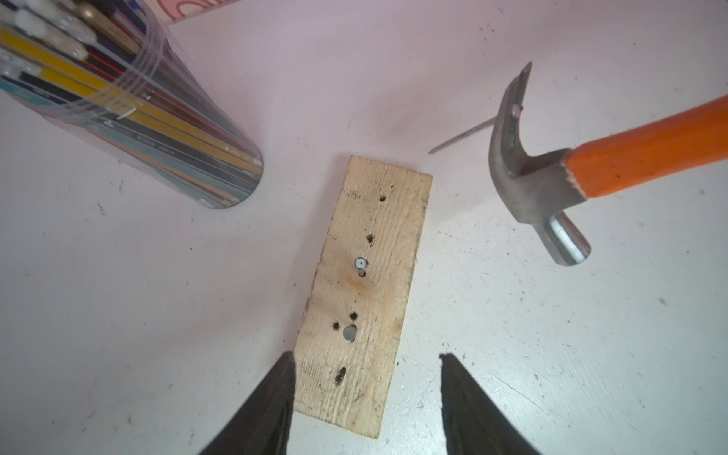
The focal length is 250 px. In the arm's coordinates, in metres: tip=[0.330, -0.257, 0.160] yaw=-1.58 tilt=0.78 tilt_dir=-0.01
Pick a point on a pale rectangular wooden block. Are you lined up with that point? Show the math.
Pale rectangular wooden block: pixel (385, 192)
Going straight down, the gripper lands at: (364, 338)
Offset right in the image ≈ 0.019 m
Offset up in the image ≈ 0.114 m
Image right, in the arm's axes = (cos(yaw), sin(yaw)) = (cos(-1.58), sin(-1.58)) = (-0.009, -1.000)
Image up, in the arm's axes = (-sin(yaw), cos(yaw)) = (1.000, -0.009)
Move = offset right × image right + offset up × image up = 0.019 × (-0.009, -1.000) + 0.114 × (1.000, -0.009) = (0.114, -0.020) m
New position = tip + move = (0.330, -0.257) + (0.114, -0.020) = (0.444, -0.277) m
Length of the move = √(0.114² + (-0.020)²) = 0.116 m
Lined up (within 0.02 m)? 0.116 ≥ 0.02, so no
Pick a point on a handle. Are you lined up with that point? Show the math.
Handle: pixel (638, 155)
Going straight down, the gripper lands at: (364, 338)
Offset right in the image ≈ 0.123 m
Offset up in the image ≈ 0.081 m
Image right, in the arm's axes = (cos(yaw), sin(yaw)) = (cos(-1.58), sin(-1.58)) = (-0.009, -1.000)
Image up, in the arm's axes = (-sin(yaw), cos(yaw)) = (1.000, -0.009)
Move = offset right × image right + offset up × image up = 0.123 × (-0.009, -1.000) + 0.081 × (1.000, -0.009) = (0.080, -0.124) m
New position = tip + move = (0.330, -0.257) + (0.080, -0.124) = (0.410, -0.381) m
Length of the move = √(0.080² + (-0.124)²) = 0.148 m
Lined up (within 0.02 m)? 0.148 ≥ 0.02, so no
